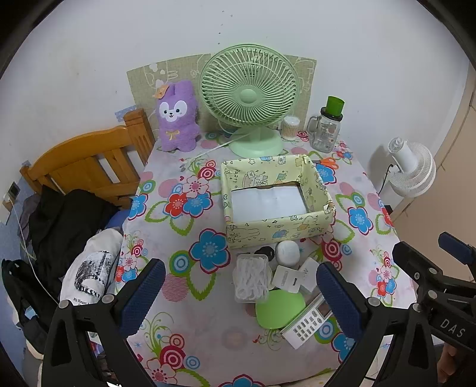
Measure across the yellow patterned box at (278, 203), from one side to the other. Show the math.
Real size: about 17.3 cm
Opposite edges: (272, 156), (283, 240)
Size in pixels = sqrt((283 - 272)^2 + (240 - 156)^2) = 85 px
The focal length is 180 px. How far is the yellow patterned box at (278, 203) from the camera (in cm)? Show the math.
Depth = focal length * real size / size in pixels = 180 * 17.3 / 85 = 36.6 cm
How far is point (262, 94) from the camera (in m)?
0.312
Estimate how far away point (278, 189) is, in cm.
43.7
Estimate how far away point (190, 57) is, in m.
0.377
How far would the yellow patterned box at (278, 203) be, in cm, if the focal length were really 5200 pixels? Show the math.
Depth = focal length * real size / size in pixels = 5200 * 17.3 / 85 = 1058.4 cm
